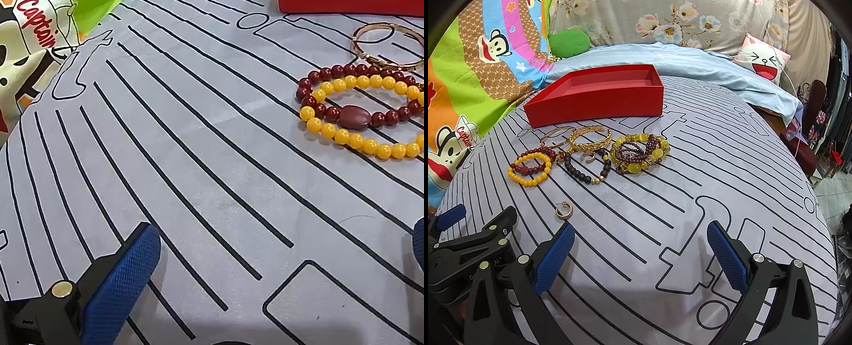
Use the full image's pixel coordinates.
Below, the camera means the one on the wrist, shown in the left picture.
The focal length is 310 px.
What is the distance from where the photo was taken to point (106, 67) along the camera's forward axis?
0.775 ft

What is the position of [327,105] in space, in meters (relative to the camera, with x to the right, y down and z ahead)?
(0.063, -0.037, 0.160)

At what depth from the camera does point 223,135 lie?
6.54 inches

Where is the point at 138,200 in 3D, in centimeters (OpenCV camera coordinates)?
(-3.9, 1.5, 15.7)

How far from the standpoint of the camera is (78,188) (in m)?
0.172

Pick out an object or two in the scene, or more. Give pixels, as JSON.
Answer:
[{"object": "yellow bead bracelet", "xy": [372, 116]}]

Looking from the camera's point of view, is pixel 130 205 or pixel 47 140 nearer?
pixel 130 205

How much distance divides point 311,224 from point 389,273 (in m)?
0.039

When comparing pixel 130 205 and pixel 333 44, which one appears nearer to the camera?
pixel 130 205

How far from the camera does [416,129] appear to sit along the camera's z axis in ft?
0.440

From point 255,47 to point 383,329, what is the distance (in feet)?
0.609

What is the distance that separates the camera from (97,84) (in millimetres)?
226

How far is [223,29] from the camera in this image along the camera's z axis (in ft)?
0.747

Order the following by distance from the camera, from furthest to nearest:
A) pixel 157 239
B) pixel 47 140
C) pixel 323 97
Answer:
pixel 47 140
pixel 323 97
pixel 157 239

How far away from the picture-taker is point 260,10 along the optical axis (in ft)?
0.758

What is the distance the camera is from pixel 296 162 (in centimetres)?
14.4

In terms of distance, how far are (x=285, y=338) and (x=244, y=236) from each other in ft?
0.154

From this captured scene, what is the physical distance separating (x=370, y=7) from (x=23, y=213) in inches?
11.17
